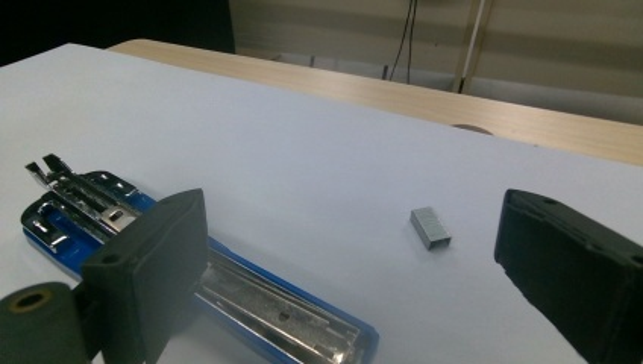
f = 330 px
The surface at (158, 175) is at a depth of 0.24 metres.
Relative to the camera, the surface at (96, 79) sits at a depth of 0.37 metres.
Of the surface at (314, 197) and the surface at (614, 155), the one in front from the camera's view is the surface at (314, 197).
